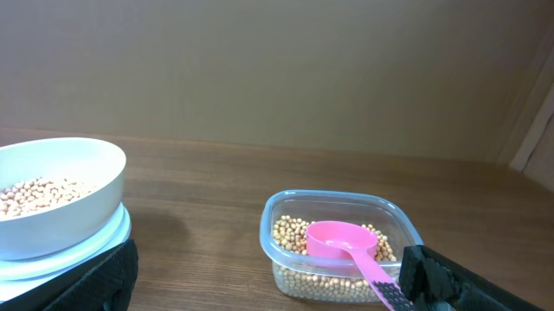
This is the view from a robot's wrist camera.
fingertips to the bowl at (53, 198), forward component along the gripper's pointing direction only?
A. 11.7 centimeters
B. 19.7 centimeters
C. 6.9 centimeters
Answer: B
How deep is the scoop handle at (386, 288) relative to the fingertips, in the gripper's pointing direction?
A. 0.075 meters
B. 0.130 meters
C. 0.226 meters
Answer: A
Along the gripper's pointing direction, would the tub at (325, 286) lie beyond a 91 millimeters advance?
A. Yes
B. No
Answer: A
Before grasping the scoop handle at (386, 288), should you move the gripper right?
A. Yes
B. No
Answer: A
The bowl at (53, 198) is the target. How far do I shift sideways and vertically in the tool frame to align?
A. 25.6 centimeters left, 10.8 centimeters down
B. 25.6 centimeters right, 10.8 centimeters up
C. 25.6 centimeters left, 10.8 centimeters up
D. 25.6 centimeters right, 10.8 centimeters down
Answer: A
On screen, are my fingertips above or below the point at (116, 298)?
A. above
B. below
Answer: A
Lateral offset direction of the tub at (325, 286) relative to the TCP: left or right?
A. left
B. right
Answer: B
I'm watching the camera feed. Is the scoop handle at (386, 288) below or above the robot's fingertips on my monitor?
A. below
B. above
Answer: A
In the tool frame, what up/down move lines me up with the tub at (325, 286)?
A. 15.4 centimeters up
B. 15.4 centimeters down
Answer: B
